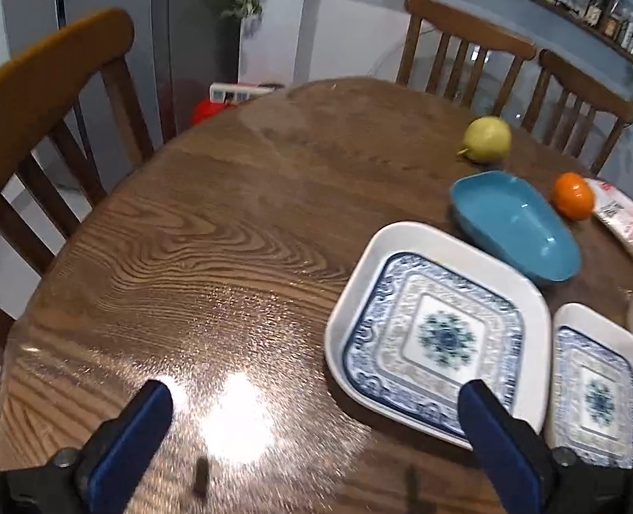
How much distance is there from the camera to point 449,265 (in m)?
0.256

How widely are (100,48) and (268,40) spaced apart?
38.46 inches

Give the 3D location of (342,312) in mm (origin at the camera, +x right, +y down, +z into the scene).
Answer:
(15, 33, 202)

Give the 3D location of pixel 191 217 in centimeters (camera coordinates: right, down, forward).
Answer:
(-9.8, -3.3, 26.1)

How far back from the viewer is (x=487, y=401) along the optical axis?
9.0 centimetres

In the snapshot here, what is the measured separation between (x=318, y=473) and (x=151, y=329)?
0.427ft

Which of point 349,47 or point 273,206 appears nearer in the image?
point 273,206

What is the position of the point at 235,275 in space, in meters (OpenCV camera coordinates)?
(-0.054, 0.012, 0.230)

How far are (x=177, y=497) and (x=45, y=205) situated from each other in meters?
0.319

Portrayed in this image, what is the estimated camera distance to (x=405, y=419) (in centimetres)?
15.7

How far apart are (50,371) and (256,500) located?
149mm

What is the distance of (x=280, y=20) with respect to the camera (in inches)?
40.84

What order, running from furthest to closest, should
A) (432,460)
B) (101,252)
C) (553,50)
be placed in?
(553,50) > (101,252) > (432,460)

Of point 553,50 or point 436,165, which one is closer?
point 436,165

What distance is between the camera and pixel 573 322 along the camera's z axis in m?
0.233

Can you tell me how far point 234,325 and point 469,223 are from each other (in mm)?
196

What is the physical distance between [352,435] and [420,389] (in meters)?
0.051

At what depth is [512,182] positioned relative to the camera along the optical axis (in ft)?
1.038

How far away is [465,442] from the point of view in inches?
6.27

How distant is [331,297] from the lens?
229mm

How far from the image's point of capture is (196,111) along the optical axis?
3.454ft

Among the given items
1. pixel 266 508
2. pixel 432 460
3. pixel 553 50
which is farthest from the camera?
pixel 553 50

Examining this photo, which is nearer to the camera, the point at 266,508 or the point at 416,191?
the point at 266,508
